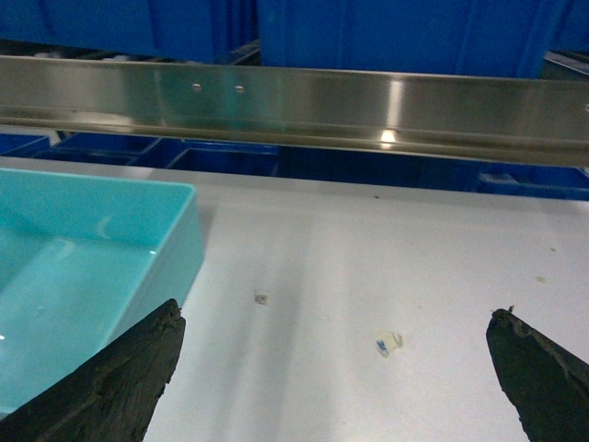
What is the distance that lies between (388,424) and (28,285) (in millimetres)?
414

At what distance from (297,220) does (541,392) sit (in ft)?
1.43

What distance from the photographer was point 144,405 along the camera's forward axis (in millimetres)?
83

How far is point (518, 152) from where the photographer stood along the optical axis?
47.3 cm

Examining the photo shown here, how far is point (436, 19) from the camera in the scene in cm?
40.4

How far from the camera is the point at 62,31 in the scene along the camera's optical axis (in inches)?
23.71

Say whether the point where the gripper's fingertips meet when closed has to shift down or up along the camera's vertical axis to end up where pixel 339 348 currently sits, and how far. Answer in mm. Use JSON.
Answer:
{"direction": "down", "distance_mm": 95}

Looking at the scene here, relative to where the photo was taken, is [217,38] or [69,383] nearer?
[69,383]

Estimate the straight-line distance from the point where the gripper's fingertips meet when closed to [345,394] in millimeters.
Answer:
261

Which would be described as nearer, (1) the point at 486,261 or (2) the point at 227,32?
(1) the point at 486,261

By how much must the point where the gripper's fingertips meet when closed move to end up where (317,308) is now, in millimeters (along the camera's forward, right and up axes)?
(300, 7, -63)

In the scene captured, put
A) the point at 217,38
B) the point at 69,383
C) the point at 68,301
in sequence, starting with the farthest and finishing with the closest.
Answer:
1. the point at 217,38
2. the point at 68,301
3. the point at 69,383

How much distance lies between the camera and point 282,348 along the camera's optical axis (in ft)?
1.20

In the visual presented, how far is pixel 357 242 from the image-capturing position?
0.48 metres

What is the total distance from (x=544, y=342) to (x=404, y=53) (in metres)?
0.42

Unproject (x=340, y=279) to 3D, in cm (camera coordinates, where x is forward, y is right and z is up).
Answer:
(43.2, 4.4, -5.9)

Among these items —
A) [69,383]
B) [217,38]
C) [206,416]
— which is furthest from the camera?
[217,38]

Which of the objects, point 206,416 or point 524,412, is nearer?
point 524,412

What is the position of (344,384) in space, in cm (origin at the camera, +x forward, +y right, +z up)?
(33.7, 3.8, -14.1)

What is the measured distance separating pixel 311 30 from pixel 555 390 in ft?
1.43

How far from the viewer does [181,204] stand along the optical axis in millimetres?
414

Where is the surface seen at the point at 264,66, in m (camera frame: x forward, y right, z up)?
(0.442, -0.045, 0.194)

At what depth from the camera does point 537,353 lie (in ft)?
0.27

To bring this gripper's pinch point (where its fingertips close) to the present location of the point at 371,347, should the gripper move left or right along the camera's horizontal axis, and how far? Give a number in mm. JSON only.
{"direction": "right", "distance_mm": 59}

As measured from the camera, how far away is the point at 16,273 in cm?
43.7

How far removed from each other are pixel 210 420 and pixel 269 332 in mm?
97

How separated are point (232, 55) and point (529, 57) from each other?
1.355 ft
